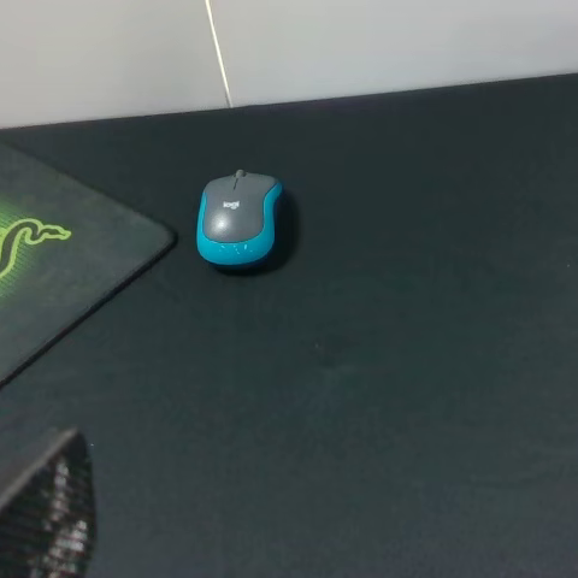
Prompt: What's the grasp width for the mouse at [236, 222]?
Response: Roughly 5.5 centimeters.

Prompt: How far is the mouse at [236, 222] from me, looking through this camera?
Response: 49.5 centimeters or so.

